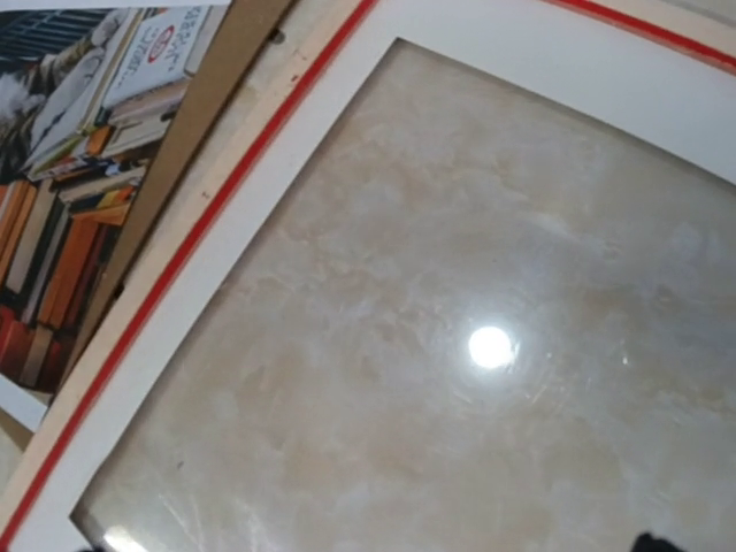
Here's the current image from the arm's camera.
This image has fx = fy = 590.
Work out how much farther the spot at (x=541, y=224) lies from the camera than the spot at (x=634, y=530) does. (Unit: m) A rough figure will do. 0.05 m
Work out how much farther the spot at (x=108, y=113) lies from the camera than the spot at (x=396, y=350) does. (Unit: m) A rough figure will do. 0.11 m
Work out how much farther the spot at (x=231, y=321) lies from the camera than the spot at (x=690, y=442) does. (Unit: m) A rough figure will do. 0.08 m
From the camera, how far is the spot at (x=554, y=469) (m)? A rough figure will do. 0.22 m
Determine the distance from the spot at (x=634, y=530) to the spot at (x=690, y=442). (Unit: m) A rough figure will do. 0.04 m
